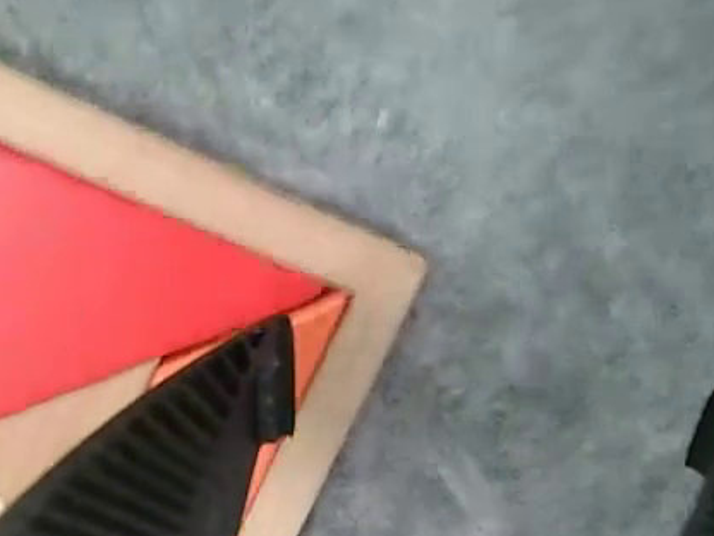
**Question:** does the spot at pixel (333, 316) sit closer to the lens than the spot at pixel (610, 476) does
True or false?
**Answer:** True.

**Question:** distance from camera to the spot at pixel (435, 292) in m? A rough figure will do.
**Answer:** 0.15

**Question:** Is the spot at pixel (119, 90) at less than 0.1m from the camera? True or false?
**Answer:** False.

